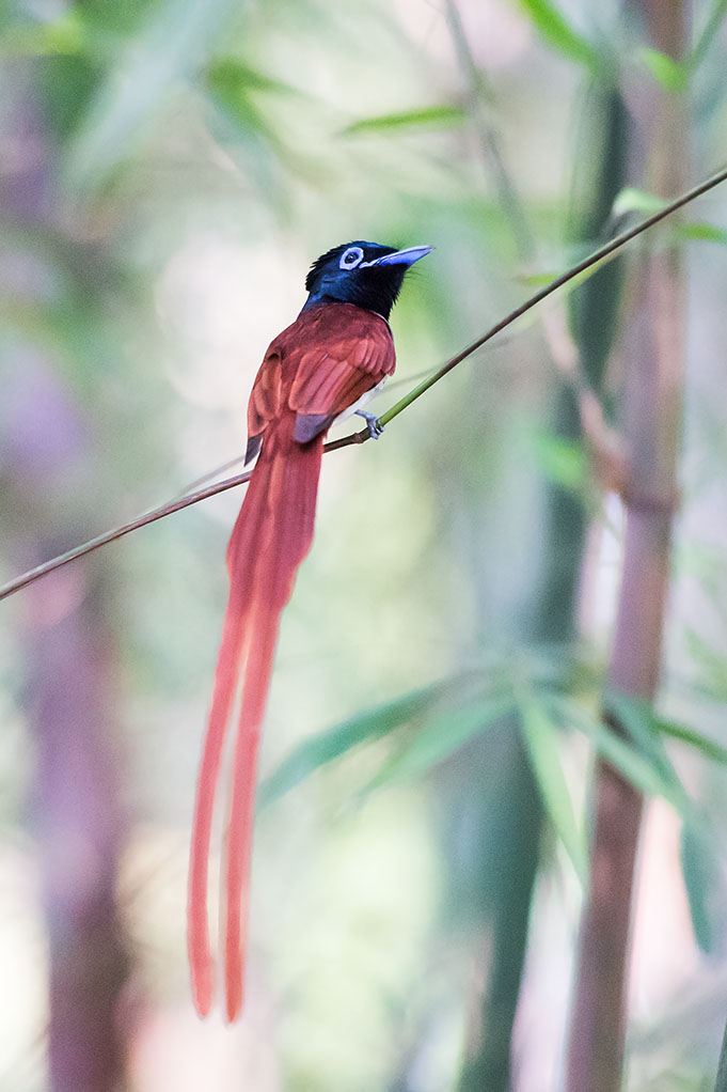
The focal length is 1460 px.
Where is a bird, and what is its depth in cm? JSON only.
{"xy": [275, 551], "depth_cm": 58.7}
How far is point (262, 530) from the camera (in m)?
0.592
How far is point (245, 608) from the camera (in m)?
0.585
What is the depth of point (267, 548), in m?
0.588
